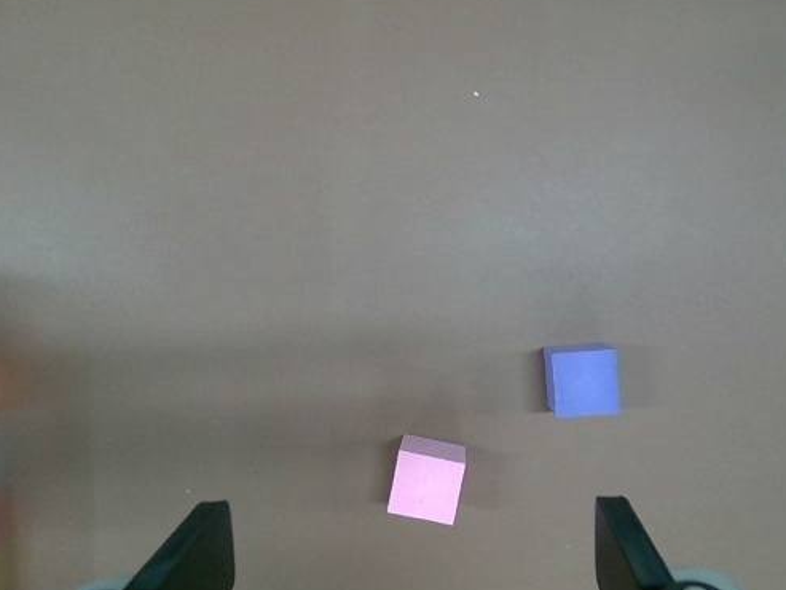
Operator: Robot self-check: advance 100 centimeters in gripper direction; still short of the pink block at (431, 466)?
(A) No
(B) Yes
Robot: (A)
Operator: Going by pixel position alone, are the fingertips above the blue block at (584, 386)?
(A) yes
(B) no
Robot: (B)
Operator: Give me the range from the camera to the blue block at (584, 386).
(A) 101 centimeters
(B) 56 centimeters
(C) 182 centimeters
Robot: (B)
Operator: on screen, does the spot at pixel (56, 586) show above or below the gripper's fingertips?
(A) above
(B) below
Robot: (B)
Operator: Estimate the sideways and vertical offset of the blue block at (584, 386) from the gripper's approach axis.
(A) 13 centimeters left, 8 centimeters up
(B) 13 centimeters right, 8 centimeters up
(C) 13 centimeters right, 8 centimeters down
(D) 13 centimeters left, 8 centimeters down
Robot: (C)
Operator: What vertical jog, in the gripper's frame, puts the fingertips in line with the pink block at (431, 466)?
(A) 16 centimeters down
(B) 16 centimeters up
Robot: (A)
